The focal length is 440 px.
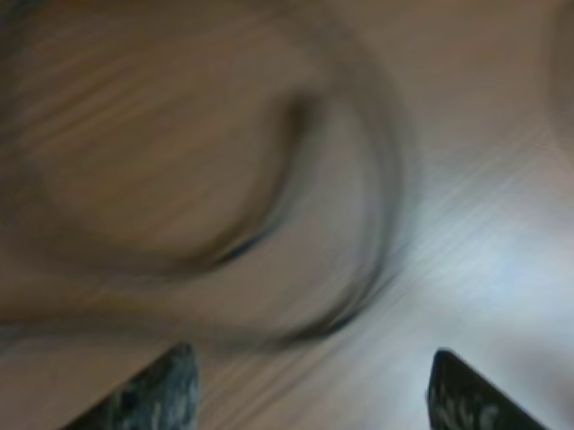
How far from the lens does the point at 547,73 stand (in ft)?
1.080

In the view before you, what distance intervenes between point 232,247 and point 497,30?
0.819 ft

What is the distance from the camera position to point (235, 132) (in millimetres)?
229

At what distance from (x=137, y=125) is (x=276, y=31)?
3.57 inches

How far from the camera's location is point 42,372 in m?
0.193

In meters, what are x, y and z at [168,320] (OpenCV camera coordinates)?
(-0.055, 0.050, 0.213)

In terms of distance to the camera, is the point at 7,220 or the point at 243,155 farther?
the point at 243,155

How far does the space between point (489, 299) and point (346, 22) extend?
206 mm

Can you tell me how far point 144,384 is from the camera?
75 millimetres

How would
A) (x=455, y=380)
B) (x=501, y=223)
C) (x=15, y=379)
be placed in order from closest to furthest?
1. (x=455, y=380)
2. (x=15, y=379)
3. (x=501, y=223)

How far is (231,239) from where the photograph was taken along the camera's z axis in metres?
0.226

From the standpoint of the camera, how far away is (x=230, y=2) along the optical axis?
23.0 cm

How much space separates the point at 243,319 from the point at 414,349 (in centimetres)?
11.4

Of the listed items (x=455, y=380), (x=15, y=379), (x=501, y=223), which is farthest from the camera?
(x=501, y=223)

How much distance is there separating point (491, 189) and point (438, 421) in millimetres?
250

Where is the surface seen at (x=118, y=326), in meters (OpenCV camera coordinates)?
(-0.075, 0.050, 0.205)

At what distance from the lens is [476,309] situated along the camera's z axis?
29.1 centimetres

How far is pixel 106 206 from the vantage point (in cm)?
20.4

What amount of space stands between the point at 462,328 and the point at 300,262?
12.8 centimetres

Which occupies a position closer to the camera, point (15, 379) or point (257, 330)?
point (15, 379)

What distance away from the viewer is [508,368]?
30.2 cm

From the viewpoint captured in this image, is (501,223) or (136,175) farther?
(501,223)

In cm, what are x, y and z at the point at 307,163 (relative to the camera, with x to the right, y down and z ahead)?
(1.2, -2.9, 24.5)
